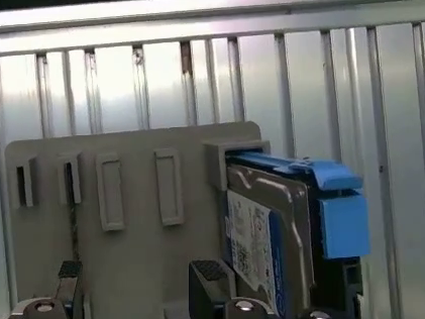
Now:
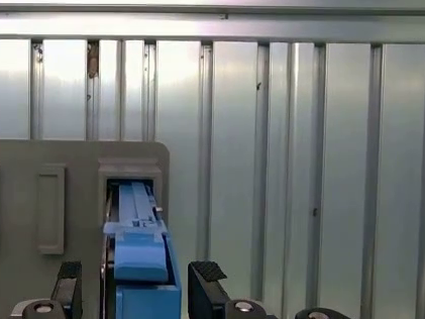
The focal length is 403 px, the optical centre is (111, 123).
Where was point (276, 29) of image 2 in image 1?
[332, 19]
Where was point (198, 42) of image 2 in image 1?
[272, 35]
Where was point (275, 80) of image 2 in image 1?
[337, 60]
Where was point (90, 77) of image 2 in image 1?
[184, 72]
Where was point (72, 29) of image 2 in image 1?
[166, 34]
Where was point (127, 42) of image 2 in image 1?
[213, 41]
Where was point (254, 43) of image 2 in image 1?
[317, 32]
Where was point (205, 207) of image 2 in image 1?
hidden
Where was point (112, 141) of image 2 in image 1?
[212, 124]
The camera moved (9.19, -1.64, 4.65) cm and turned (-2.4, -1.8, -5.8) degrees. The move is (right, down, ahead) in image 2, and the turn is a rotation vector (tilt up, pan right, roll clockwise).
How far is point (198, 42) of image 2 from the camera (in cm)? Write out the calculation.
Match in image 1: (272, 35)
Lens distortion: small
Corrected for the turn = (272, 35) rotated by (2.4, 1.8, 5.8) degrees = (298, 34)
Disparity in x = 298 - 198 = 100 px
Pixels from centre = 298 - 111 = 187 px
Depth = (focal length * move right - pixels from centre * move ahead) / disparity = (403 * 9.19 - 187 * 4.65) / 100 = (3703.57 - 869.55) / 100 = 2834.02 / 100 = 28.3 cm
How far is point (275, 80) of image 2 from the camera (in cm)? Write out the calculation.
Match in image 1: (337, 60)
Lens distortion: small
Corrected for the turn = (337, 60) rotated by (2.4, 1.8, 5.8) degrees = (362, 66)
Disparity in x = 362 - 275 = 87 px
Pixels from centre = 362 - 111 = 251 px
Depth = (focal length * move right - pixels from centre * move ahead) / disparity = (403 * 9.19 - 251 * 4.65) / 87 = (3703.57 - 1167.15) / 87 = 2536.42 / 87 = 29.2 cm
